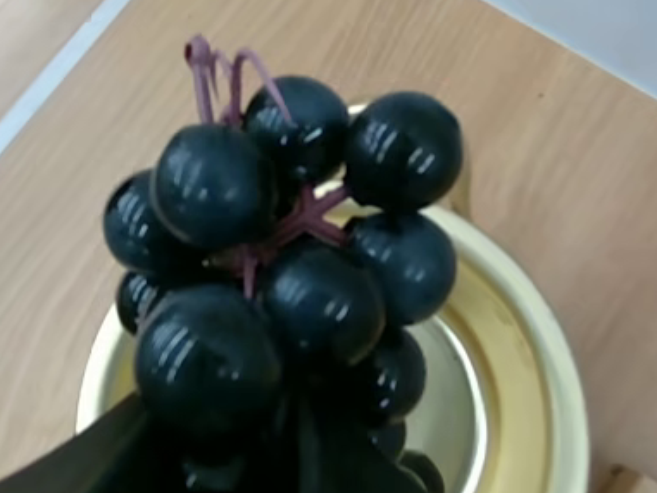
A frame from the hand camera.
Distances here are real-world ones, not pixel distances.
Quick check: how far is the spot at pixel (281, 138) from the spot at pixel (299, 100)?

0.8 centimeters.

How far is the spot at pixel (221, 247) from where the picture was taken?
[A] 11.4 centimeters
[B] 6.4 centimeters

A

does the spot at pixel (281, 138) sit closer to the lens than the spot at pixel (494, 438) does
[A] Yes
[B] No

A

